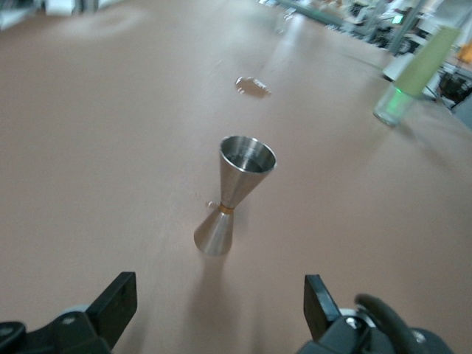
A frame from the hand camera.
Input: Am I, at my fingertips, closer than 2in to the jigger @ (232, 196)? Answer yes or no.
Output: no
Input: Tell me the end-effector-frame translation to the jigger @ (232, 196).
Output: 0.2in to the right; 1.8in up; 1.9in forward
